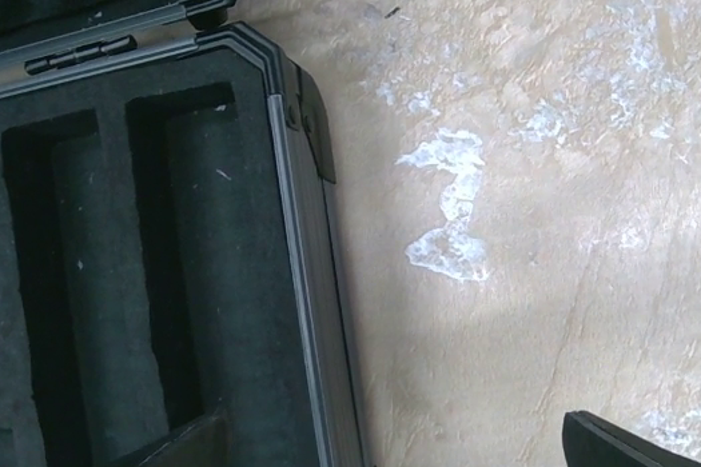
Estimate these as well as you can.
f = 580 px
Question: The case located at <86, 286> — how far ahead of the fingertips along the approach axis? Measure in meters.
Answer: 0.083 m

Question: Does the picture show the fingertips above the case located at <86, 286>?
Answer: no

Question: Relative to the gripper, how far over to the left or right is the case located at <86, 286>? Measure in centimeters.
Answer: left: 12.2 cm

